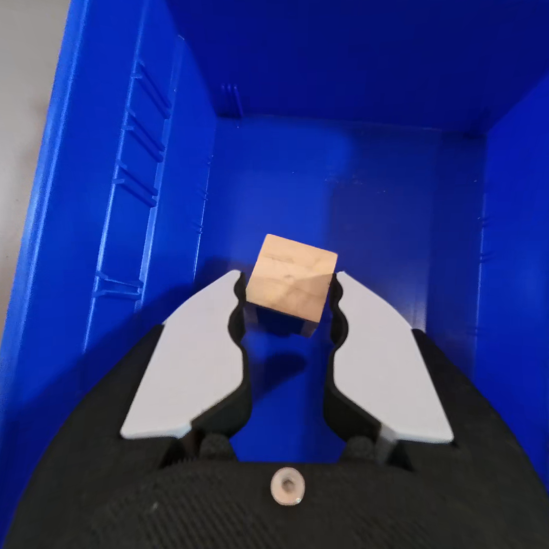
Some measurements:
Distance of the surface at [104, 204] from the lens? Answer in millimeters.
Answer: Relative to the camera, the surface at [104, 204] sits at a depth of 118 mm.
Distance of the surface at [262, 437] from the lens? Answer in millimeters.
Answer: Relative to the camera, the surface at [262, 437] sits at a depth of 172 mm.
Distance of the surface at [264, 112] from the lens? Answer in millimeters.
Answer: Relative to the camera, the surface at [264, 112] sits at a depth of 200 mm.
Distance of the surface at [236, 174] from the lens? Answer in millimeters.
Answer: Relative to the camera, the surface at [236, 174] sits at a depth of 199 mm.
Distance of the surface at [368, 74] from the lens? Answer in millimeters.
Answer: Relative to the camera, the surface at [368, 74] sits at a depth of 162 mm.
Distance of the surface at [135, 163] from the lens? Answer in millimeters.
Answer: Relative to the camera, the surface at [135, 163] sits at a depth of 133 mm.
